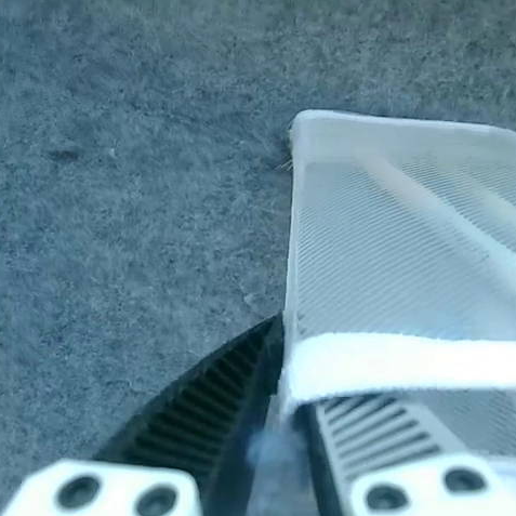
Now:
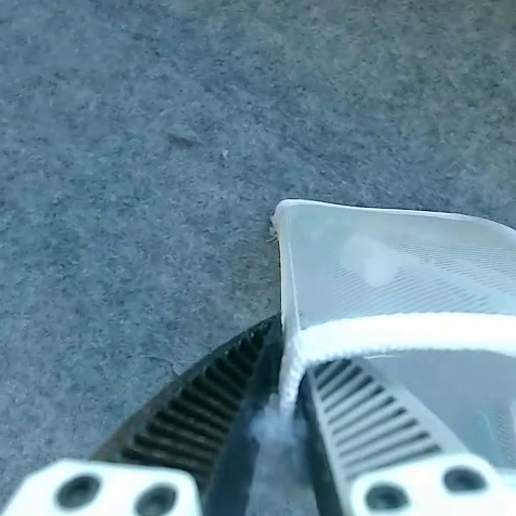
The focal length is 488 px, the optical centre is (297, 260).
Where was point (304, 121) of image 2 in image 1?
[182, 91]
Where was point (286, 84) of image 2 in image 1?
[153, 58]
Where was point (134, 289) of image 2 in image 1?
[68, 321]
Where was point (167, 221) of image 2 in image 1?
[77, 242]
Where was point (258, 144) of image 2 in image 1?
[142, 132]
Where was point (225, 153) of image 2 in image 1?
[112, 152]
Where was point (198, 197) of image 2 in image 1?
[100, 207]
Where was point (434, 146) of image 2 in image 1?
[326, 71]
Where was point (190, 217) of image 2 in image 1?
[99, 231]
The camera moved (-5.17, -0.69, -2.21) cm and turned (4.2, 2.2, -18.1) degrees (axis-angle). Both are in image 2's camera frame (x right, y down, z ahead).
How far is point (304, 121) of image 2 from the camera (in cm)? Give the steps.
In image 1: (182, 91)
Lens distortion: small
With the camera's turn undone = (182, 91) rotated by (-4.2, -2.2, 18.1) degrees = (217, 99)
Disparity in x = 217 - 304 = -87 px
Pixels from centre = 217 - 297 = -80 px
Depth = (focal length · move right - pixels from centre · move ahead) / disparity = (488 · (-5.17) - (-80) · (-2.21)) / (-87) = (-2522.96 - 176.8) / (-87) = -2699.76 / (-87) = 31.0 cm
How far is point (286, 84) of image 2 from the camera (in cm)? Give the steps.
In image 1: (153, 58)
Lens distortion: small
With the camera's turn undone = (153, 58) rotated by (-4.2, -2.2, 18.1) degrees = (201, 60)
Disparity in x = 201 - 286 = -85 px
Pixels from centre = 201 - 297 = -96 px
Depth = (focal length · move right - pixels from centre · move ahead) / disparity = (488 · (-5.17) - (-96) · (-2.21)) / (-85) = (-2522.96 - 212.16) / (-85) = -2735.12 / (-85) = 32.2 cm
